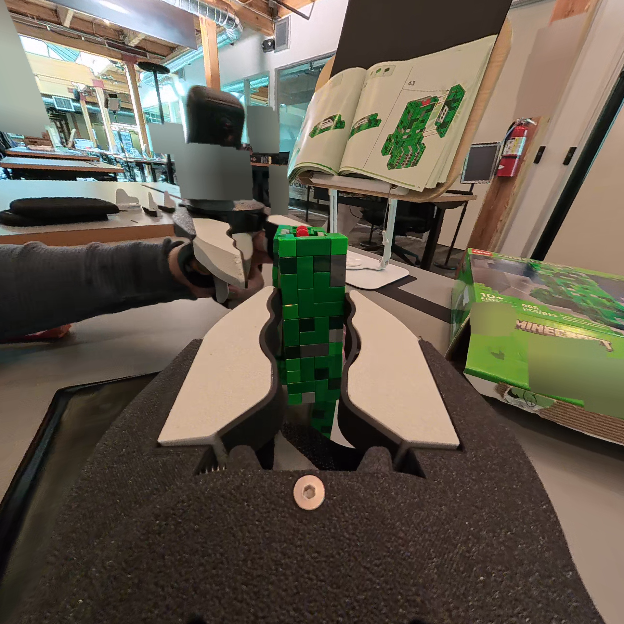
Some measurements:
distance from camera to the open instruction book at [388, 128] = 0.41 meters.
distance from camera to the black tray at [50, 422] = 0.19 meters.
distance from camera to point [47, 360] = 0.25 meters.
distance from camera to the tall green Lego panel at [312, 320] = 0.13 meters.
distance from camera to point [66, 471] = 0.16 meters.
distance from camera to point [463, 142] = 0.36 meters.
